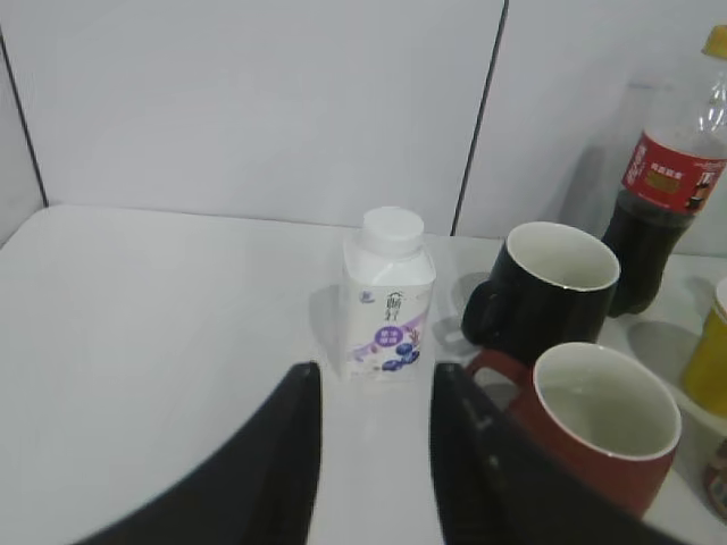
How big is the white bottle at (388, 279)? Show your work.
True size ≈ 12.4 cm
Opposite edges: (381, 380), (394, 206)
Size in pixels = √((394 − 381)² + (380 − 206)²) = 174 px
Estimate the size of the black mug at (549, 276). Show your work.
True size ≈ 11.2 cm
Opposite edges: (517, 359), (569, 226)
Size in pixels = √((569 − 517)² + (359 − 226)²) = 143 px
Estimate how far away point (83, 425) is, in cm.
35.0
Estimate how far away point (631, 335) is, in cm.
47.7
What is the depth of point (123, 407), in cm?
36.4
